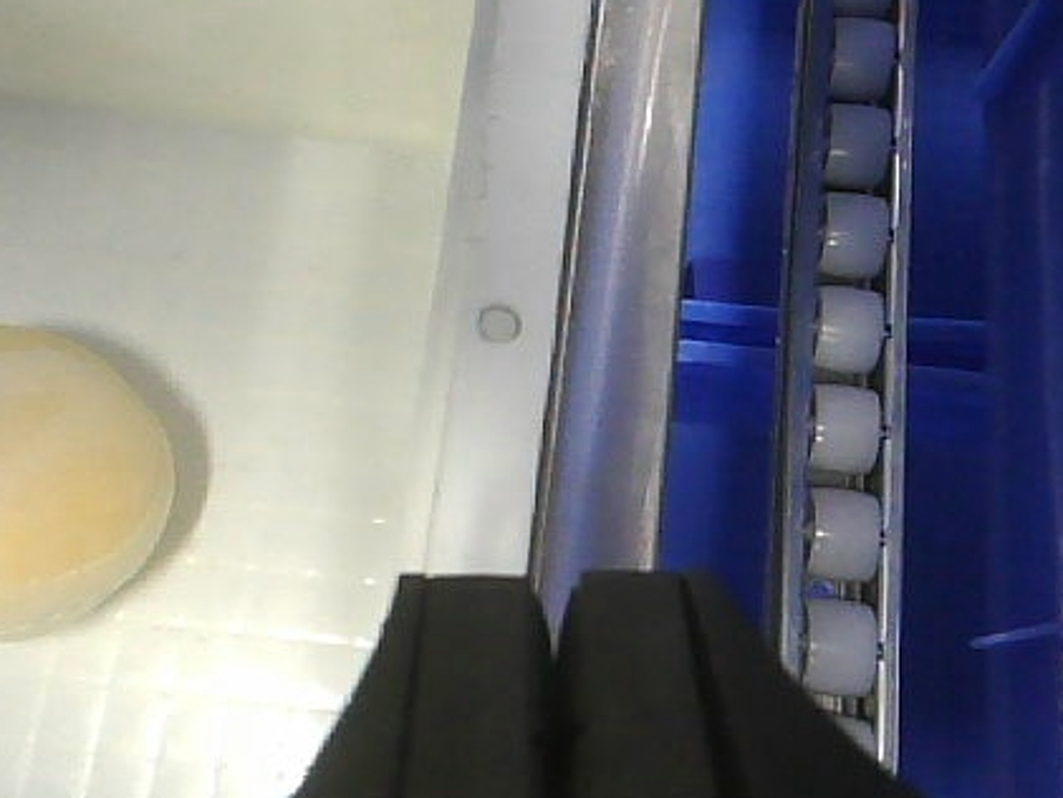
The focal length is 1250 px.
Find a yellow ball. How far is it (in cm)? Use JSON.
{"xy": [3, 481], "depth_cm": 33.0}
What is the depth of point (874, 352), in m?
0.430
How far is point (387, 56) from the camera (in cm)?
37.6
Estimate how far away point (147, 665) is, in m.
0.363
